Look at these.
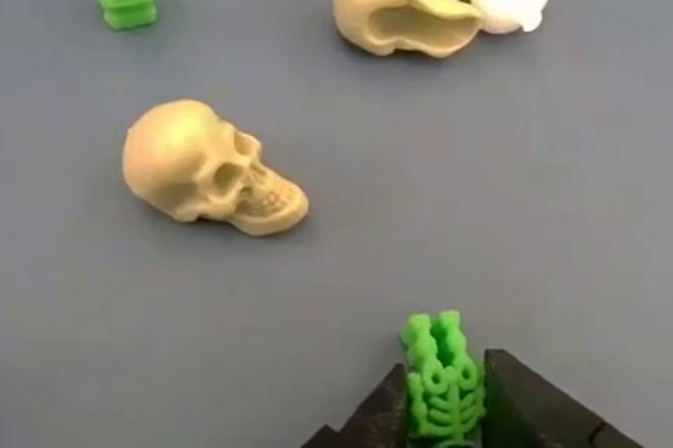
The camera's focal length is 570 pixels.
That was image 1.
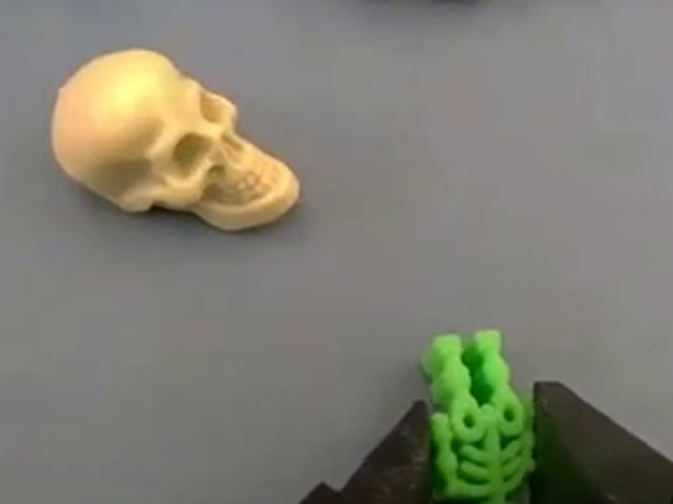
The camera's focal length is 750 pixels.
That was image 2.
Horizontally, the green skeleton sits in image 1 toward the right.
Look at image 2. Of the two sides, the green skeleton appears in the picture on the right.
